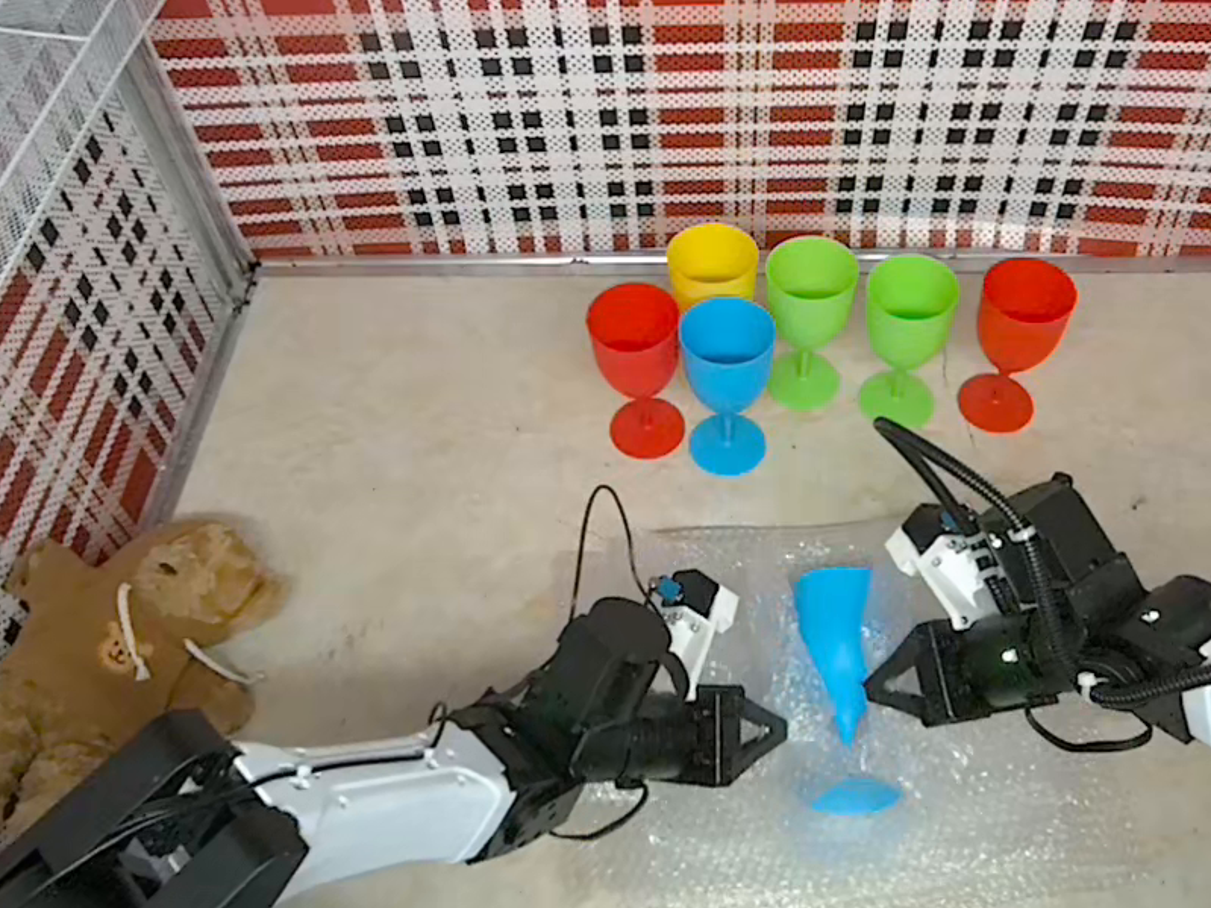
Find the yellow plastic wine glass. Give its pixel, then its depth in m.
(725, 258), 1.060 m
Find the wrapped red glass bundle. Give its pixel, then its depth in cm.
(634, 329), 96.3 cm
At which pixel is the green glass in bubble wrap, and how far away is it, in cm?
(814, 273), 102.5 cm
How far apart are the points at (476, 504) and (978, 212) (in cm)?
64.2
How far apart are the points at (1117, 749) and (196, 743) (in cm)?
51.8
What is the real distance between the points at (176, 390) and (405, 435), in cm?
28.9
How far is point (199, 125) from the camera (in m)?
1.131
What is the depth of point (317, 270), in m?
1.277
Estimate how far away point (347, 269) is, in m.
1.277
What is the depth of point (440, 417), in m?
1.111
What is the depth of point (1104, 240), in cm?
127.0
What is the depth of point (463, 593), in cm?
98.8
